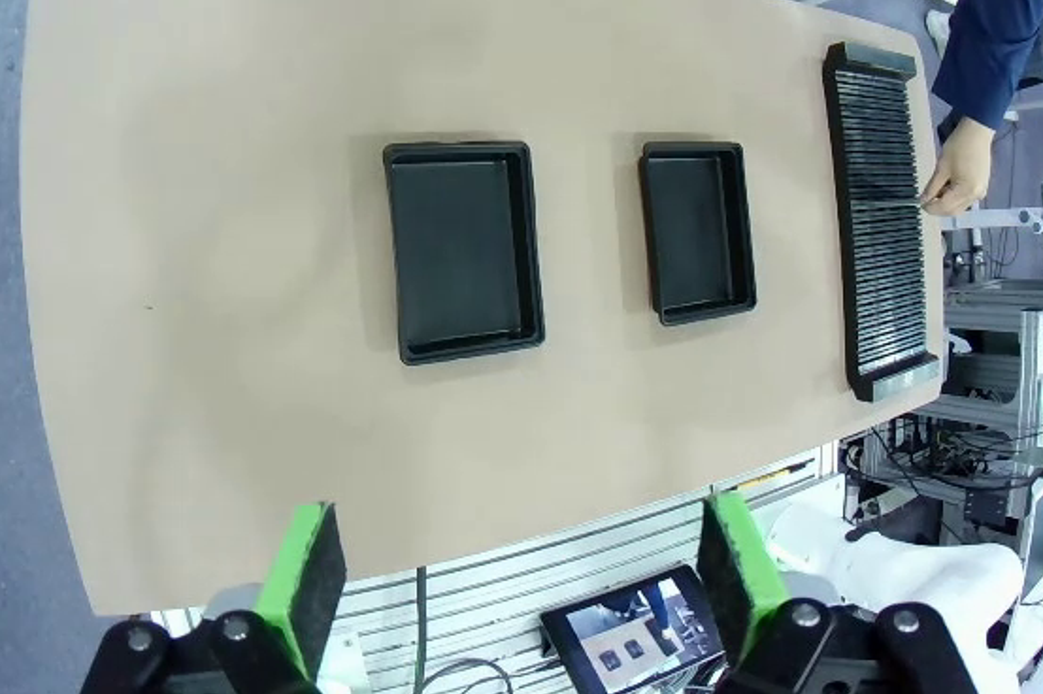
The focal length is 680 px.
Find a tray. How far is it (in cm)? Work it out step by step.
Location: (468, 283)
Opposite edges: (455, 145), (472, 355)
Size in the image = √((472 − 455)² + (355 − 145)²) = 211 px
True size ≈ 18.8 cm
Distance = focal length × true size / size in the image = 680 × 18.8 / 211 = 60.6 cm
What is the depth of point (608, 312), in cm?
69.4
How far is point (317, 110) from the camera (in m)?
0.56
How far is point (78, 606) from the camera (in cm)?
119.6
